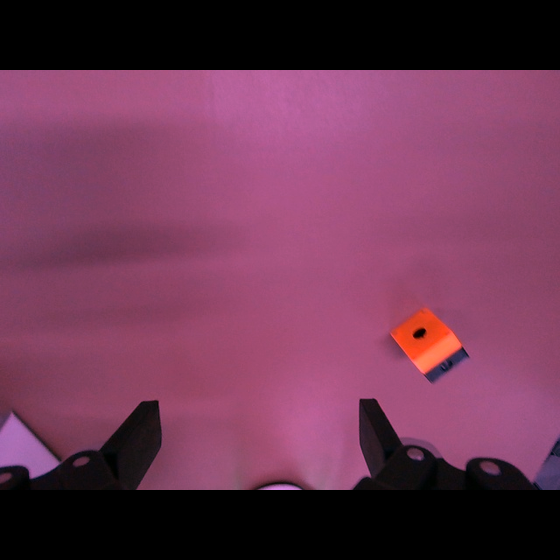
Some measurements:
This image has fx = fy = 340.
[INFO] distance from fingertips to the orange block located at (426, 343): 405 mm.
